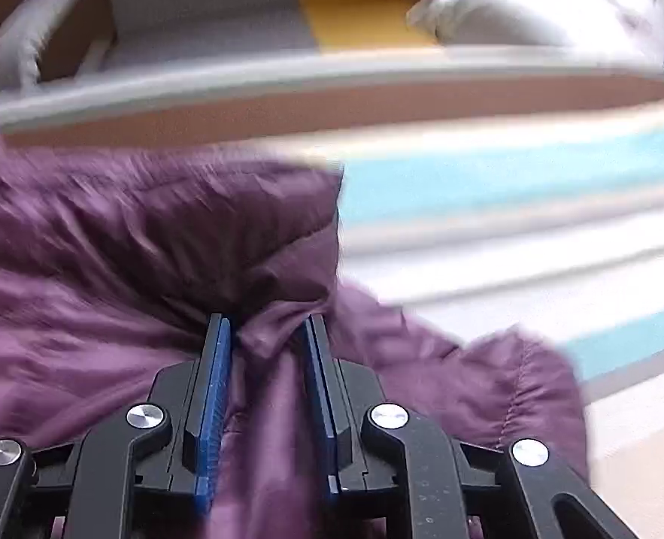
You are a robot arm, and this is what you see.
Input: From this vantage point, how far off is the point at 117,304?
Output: 12.8 cm.
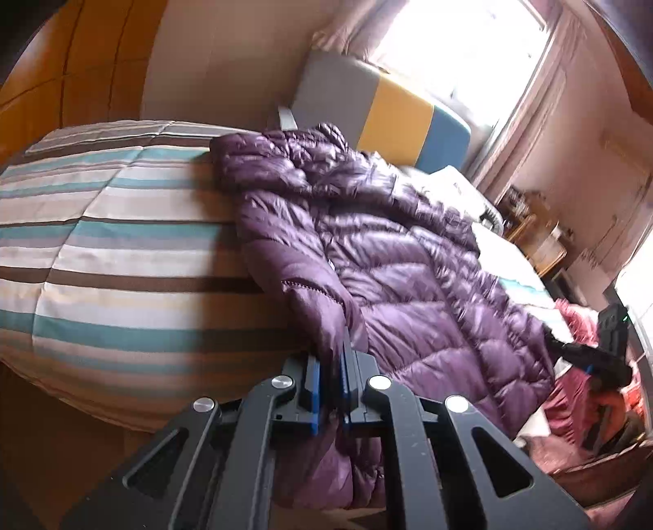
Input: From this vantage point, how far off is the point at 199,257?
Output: 20.3 cm.
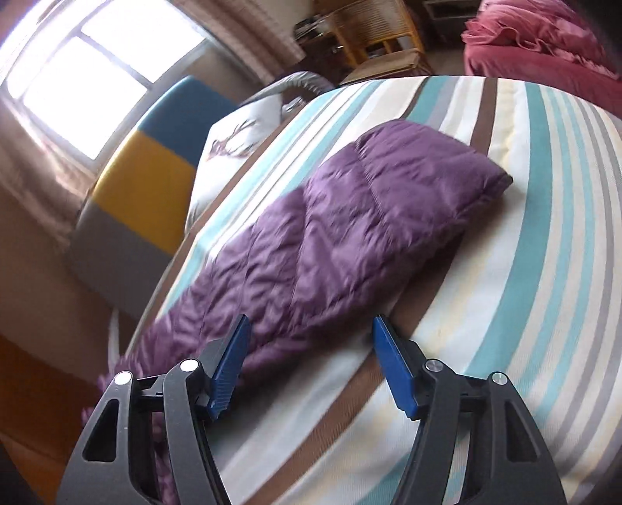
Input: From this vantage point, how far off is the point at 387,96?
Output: 20.5 cm.
